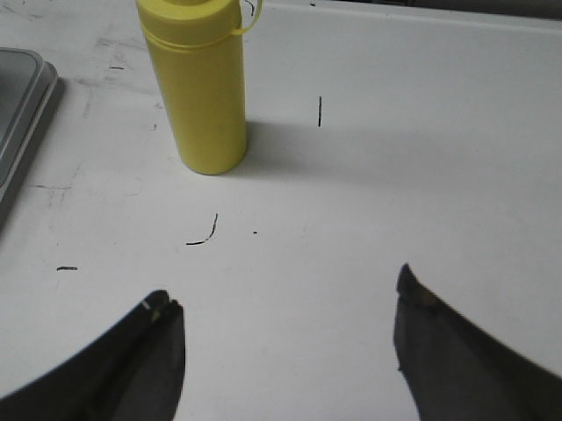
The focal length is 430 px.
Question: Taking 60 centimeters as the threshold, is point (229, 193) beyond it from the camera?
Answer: no

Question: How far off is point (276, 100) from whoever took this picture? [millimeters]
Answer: 428 millimeters

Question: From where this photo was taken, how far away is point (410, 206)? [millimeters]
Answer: 376 millimeters

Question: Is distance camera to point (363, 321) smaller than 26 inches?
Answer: yes

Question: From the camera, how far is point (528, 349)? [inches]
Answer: 12.6 inches

